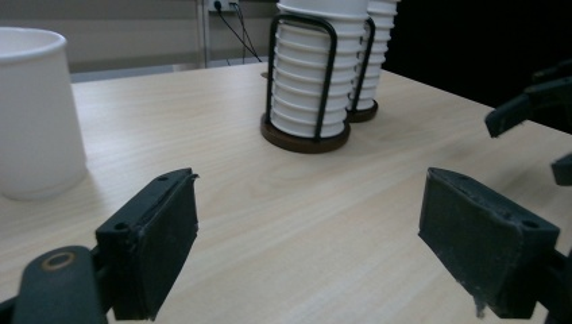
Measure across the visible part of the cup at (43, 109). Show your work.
Actual span: about 12.8 cm
Endpoints: (43, 30), (43, 197)
Span in pixels = 197 - 30 = 167 px
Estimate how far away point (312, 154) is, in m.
0.313
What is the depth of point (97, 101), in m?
0.377
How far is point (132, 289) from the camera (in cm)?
6.6
